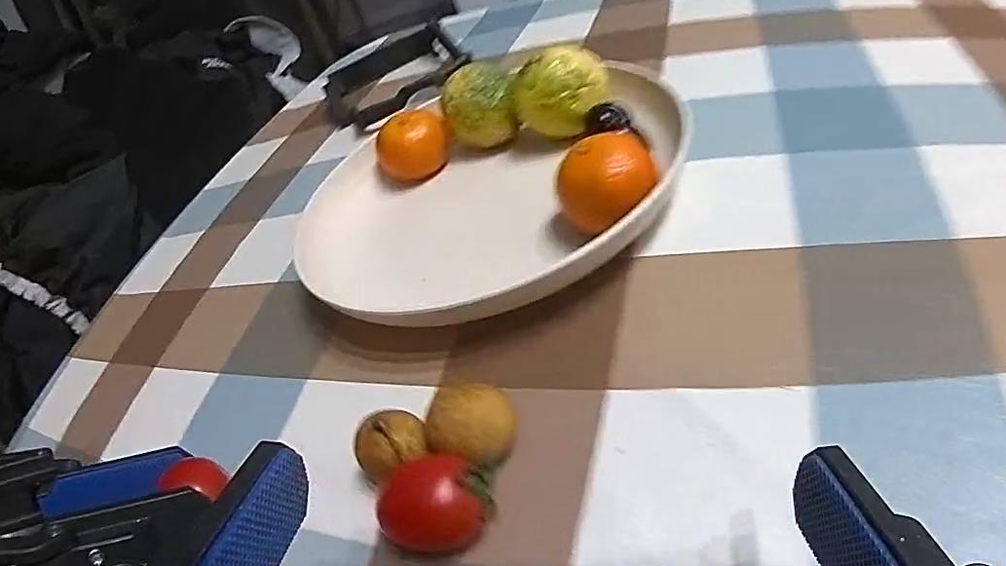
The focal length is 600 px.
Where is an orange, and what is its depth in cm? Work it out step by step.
Position in the image: (605, 179)
Opposite edges: (562, 209), (643, 144)
Apparent span = √((643 - 562)² + (209 - 144)²) = 104 px
Real span ≈ 4.0 cm
Distance from the camera = focal length × real span / apparent span = 600 × 4.0 / 104 = 23.1 cm
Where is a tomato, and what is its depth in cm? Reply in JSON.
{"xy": [431, 509], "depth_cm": 15.1}
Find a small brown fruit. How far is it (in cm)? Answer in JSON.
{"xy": [388, 438], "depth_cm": 17.3}
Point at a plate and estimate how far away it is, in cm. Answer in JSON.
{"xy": [469, 245], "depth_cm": 26.6}
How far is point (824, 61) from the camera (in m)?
0.307
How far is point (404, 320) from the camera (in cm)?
21.2
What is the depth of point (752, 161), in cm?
25.7
